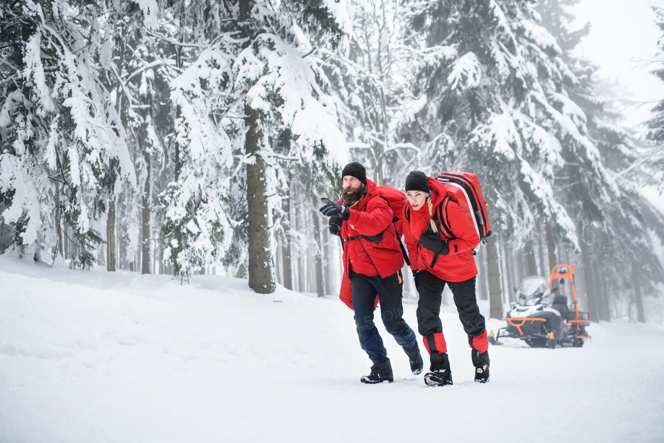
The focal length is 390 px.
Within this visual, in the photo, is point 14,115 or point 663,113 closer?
point 14,115

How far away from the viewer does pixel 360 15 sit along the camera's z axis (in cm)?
1377

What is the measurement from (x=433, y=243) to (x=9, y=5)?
8480 millimetres

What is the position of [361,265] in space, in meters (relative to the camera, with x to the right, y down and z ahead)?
(0.28, 0.41, 3.64)

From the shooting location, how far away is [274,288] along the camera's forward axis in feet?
25.9

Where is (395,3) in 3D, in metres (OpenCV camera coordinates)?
(2.17, -7.49, 13.29)

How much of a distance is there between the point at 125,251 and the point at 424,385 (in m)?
16.9

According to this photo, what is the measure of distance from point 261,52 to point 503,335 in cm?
811

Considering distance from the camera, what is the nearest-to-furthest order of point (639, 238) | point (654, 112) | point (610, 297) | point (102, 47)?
1. point (102, 47)
2. point (654, 112)
3. point (639, 238)
4. point (610, 297)

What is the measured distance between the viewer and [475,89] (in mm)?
12844

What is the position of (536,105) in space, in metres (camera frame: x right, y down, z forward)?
(7.41, -4.21, 13.96)

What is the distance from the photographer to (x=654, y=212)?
2534 cm

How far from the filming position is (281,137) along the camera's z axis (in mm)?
9266

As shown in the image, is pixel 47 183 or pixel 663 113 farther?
pixel 663 113

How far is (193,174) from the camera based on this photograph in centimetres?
745

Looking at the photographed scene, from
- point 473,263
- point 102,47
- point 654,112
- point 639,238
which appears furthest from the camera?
point 639,238

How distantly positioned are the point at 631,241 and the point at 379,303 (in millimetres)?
22660

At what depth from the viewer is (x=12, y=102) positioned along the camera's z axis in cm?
694

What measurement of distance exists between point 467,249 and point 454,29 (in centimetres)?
1238

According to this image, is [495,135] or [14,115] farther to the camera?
[495,135]

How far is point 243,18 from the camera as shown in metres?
8.23

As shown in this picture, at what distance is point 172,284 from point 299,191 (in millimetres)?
10827

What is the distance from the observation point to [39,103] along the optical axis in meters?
6.59
